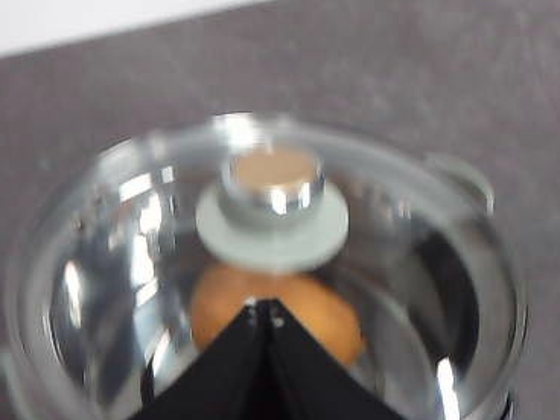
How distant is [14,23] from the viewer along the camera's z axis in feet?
2.403

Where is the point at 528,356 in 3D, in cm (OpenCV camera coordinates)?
(16.4, 9.7, 46.7)

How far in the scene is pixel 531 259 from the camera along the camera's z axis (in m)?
0.535

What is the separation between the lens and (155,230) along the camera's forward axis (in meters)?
0.384

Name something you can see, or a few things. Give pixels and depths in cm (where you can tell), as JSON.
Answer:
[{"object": "lid", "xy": [268, 259], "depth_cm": 29.5}, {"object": "orange-brown potato", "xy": [299, 311]}]

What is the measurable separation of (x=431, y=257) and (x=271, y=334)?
281 millimetres

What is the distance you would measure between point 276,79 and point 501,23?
30.8 centimetres

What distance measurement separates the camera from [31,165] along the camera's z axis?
60.7 cm

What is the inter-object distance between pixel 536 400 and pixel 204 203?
0.259m

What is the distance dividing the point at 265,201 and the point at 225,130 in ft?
0.417

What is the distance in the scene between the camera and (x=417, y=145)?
2.104 feet

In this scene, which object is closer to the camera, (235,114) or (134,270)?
(134,270)

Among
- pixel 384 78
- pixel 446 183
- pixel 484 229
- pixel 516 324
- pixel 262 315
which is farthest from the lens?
pixel 384 78

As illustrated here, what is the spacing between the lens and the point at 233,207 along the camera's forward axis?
0.296m

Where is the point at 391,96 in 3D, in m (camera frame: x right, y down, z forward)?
(0.114, -0.116, 0.705)

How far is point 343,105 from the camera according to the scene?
690 millimetres

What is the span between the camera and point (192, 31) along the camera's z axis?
2.641 feet

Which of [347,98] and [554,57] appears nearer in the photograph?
[347,98]
